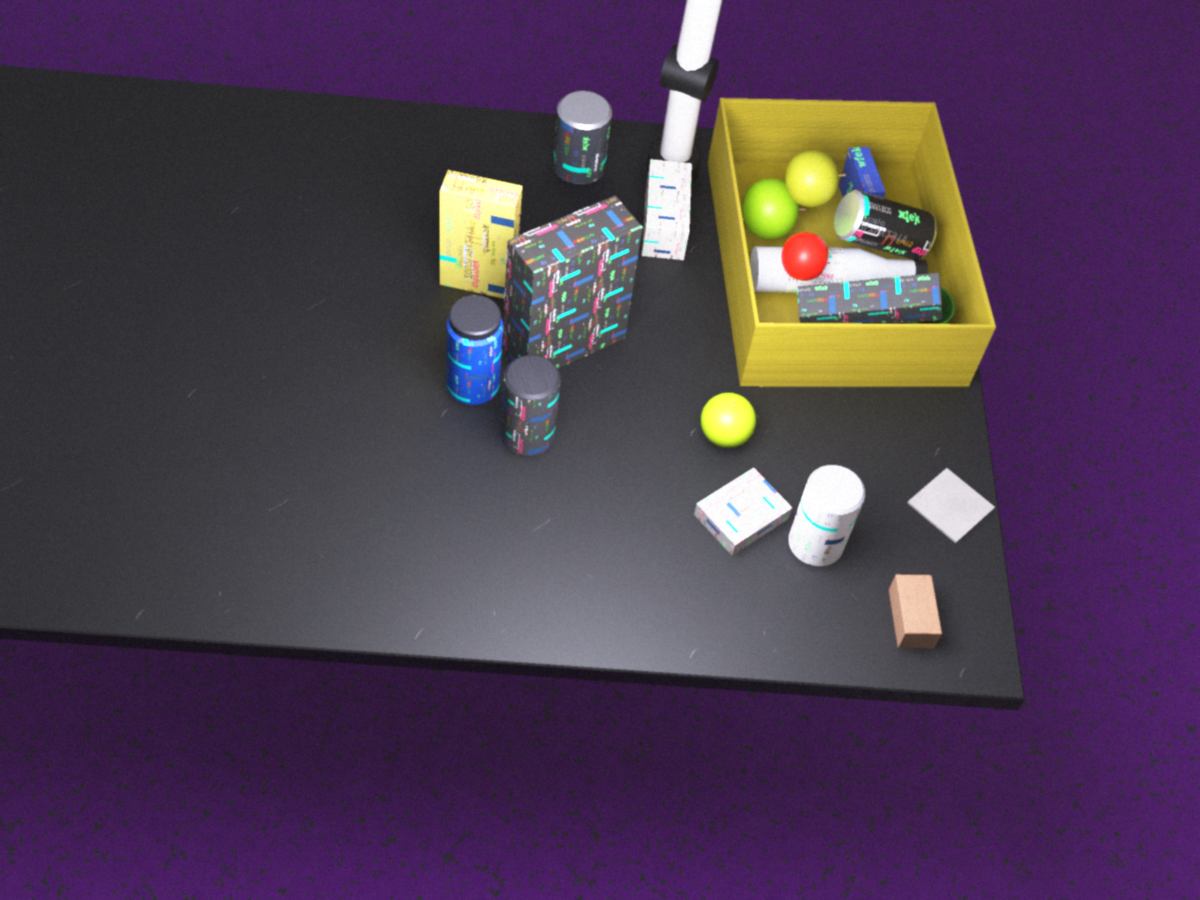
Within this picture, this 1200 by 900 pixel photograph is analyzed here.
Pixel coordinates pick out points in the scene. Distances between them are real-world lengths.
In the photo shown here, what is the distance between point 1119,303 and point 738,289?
4.367 feet

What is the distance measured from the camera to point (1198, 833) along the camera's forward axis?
239.5 centimetres

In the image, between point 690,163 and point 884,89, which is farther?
point 884,89

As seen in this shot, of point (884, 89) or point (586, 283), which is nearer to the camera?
point (586, 283)

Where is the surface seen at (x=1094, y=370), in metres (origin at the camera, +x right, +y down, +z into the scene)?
(0.928, -0.149, 2.919)

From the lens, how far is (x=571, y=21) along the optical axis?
3366 millimetres

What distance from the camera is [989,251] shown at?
307.4 centimetres

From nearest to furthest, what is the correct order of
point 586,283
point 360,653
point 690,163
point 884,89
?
point 360,653
point 586,283
point 690,163
point 884,89

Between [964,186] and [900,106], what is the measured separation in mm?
1090

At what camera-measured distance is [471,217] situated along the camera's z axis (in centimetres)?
191.9

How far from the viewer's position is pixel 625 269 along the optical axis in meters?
1.888

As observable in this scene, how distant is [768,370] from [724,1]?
1.741 m

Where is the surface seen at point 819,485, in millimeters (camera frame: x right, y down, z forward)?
(247, 40, 1751)

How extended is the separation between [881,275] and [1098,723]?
0.905 m

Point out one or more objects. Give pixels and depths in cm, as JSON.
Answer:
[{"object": "can", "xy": [581, 137], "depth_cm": 208.5}]

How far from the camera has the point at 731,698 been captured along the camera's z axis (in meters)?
2.460

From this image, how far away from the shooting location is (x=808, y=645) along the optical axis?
1.771 metres

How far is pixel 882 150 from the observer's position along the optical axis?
7.234 ft
